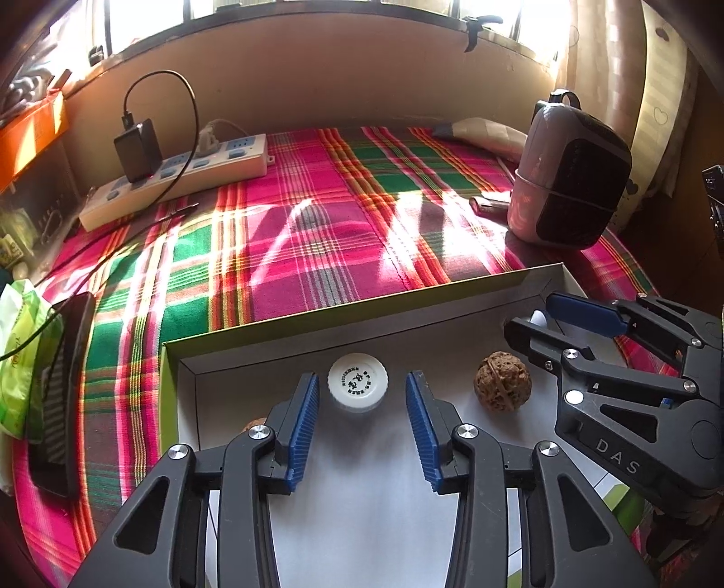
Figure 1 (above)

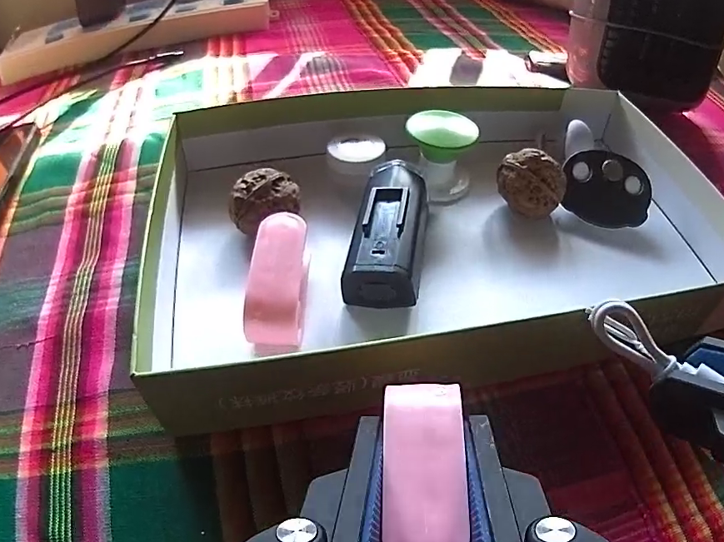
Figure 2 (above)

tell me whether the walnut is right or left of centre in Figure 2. right
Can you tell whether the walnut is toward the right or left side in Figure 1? right
